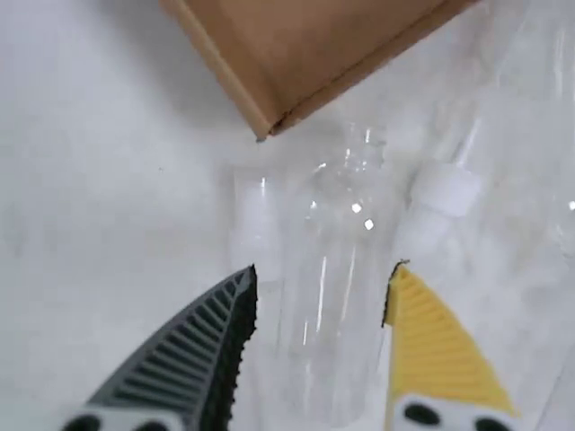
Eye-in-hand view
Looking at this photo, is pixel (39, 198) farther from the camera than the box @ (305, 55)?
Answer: yes
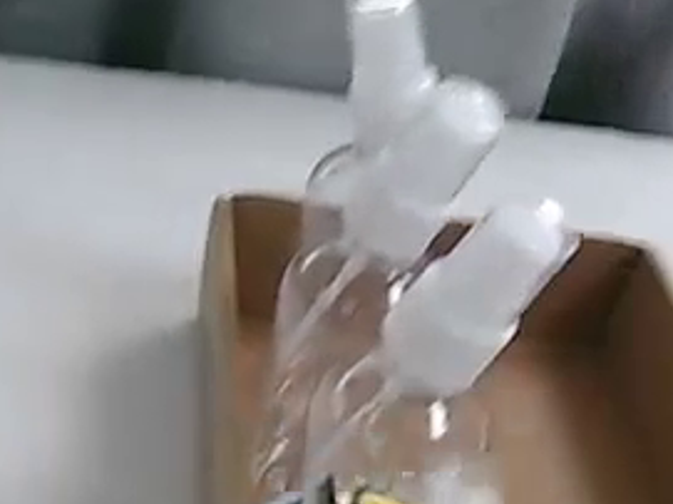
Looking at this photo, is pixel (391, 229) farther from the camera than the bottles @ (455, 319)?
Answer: yes
